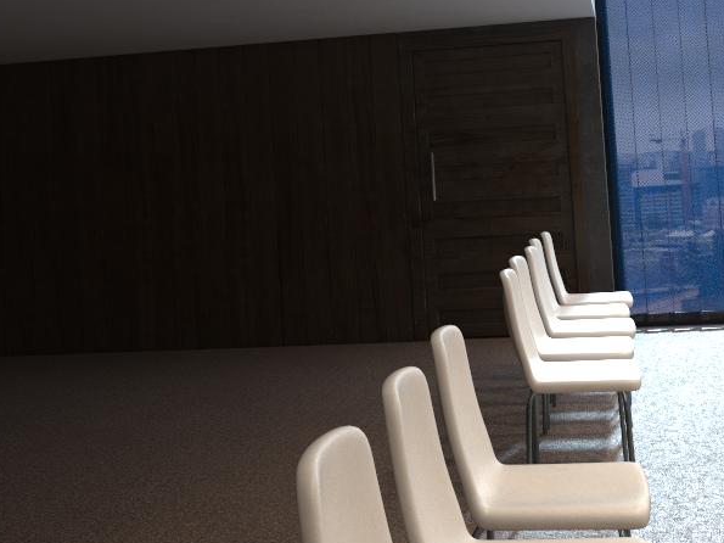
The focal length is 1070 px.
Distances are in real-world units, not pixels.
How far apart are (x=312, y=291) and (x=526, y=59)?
2.53 m

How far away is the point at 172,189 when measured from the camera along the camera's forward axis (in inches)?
353

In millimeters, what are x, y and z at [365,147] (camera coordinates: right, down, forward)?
(27, -986, 8529)

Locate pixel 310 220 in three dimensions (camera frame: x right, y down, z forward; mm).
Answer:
(-409, -413, 8700)

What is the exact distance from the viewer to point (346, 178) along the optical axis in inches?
338

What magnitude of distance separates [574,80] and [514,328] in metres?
4.25

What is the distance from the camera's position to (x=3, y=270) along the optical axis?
940 cm

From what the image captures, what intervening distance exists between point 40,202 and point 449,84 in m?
3.61

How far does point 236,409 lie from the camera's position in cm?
658

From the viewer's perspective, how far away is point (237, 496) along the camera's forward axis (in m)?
4.82

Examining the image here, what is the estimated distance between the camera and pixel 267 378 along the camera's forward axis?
7.53 m

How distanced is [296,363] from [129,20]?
2.72m

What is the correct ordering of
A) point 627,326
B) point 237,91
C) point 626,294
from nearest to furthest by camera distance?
1. point 627,326
2. point 626,294
3. point 237,91

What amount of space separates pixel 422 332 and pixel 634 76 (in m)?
2.63

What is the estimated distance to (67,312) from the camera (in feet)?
30.5

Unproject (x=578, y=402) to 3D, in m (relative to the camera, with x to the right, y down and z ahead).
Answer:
(1.21, 0.72, 6.04)

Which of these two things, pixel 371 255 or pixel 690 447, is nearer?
pixel 690 447

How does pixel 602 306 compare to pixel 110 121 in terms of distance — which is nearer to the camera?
pixel 602 306

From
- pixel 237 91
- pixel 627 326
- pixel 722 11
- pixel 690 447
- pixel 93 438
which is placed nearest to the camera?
pixel 690 447

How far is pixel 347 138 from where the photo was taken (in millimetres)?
8558

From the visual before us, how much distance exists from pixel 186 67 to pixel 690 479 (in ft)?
18.9

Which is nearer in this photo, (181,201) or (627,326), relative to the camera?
(627,326)

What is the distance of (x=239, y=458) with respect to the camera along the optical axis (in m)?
5.45
